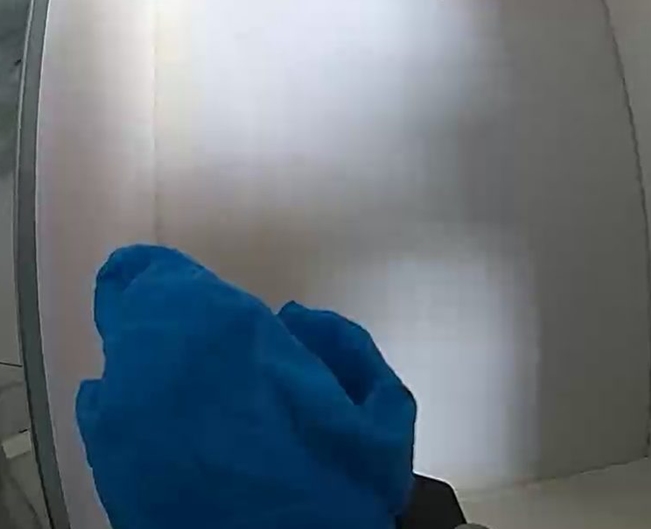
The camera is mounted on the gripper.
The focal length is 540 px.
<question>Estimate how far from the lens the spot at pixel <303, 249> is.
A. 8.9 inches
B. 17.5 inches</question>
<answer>A</answer>
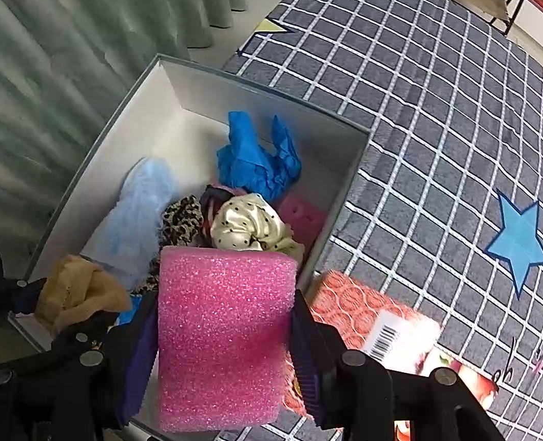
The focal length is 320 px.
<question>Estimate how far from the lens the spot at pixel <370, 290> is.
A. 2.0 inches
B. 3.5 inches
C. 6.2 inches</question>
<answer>C</answer>
